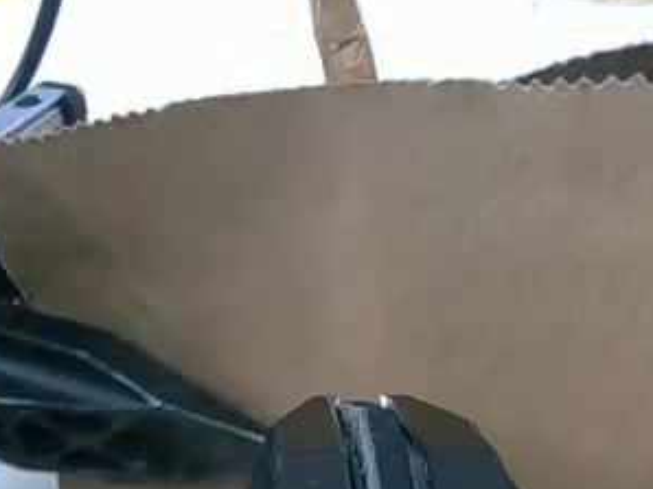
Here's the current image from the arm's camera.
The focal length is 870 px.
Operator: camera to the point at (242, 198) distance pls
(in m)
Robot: 0.108 m
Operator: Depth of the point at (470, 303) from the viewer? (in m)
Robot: 0.103 m
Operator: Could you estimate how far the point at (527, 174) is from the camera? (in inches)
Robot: 3.7 in
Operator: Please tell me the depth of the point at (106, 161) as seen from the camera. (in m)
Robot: 0.110 m
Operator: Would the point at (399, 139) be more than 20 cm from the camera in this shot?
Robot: no
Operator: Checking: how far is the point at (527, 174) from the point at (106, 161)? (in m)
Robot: 0.052 m
